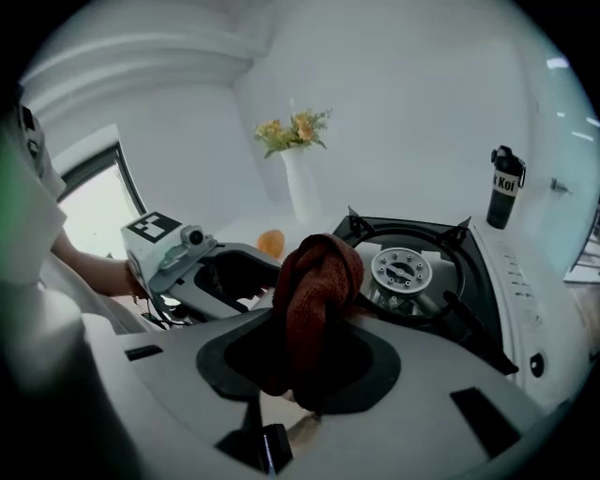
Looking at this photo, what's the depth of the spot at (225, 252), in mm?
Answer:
Roughly 163 mm
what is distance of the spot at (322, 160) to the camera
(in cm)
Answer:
Roughly 95.4 cm
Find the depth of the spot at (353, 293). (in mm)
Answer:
Roughly 95 mm
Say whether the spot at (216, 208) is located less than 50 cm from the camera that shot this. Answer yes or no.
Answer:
No
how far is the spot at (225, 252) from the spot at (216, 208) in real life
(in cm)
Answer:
Roughly 107.5 cm
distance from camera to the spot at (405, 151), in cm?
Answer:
Roughly 63.7 cm
